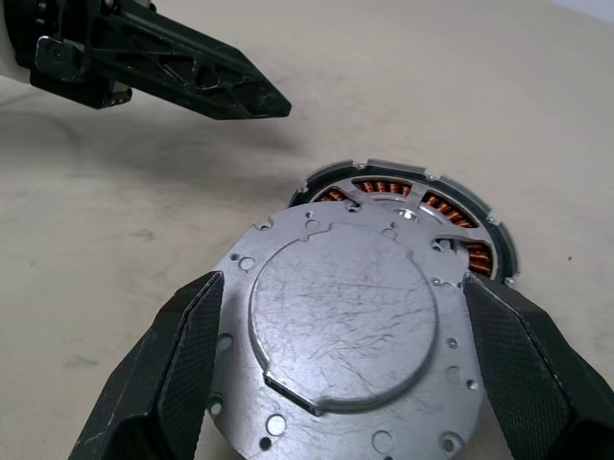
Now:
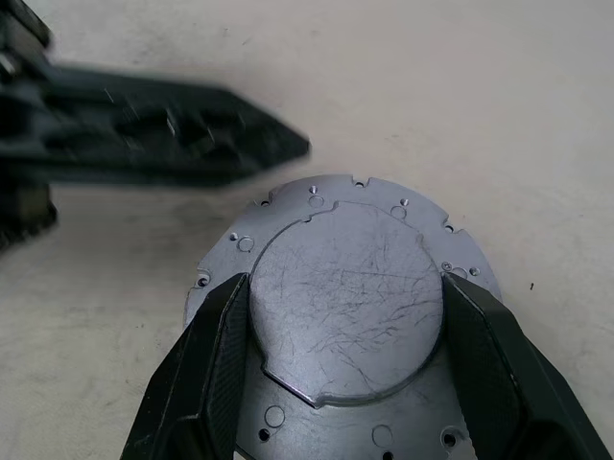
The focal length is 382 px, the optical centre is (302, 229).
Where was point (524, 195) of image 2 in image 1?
[586, 221]
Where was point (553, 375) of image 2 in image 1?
on the gripper
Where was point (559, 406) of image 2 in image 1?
on the gripper
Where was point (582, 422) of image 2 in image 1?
on the gripper
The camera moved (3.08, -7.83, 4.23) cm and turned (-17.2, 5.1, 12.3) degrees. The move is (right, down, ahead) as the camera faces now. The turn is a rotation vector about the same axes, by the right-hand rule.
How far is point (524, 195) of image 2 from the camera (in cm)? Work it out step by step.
Same point in image 1: (586, 221)
Lens distortion: small
With the camera's turn undone = (586, 221) rotated by (17.2, -5.1, -12.3) degrees = (535, 47)
Disparity in y = 47 - 195 = -148 px
Pixels from centre = 47 - 229 = -182 px
Depth = (focal length × move down - pixels from centre × move ahead) / disparity = (382 × (-7.83) - (-182) × 4.23) / (-148) = (-2991.06 - (-769.86)) / (-148) = -2221.2 / (-148) = 15.0 cm
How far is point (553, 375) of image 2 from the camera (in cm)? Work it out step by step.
Same point in image 1: it moves with the camera, so can't triangulate
Estimated depth ≈ 6.6 cm
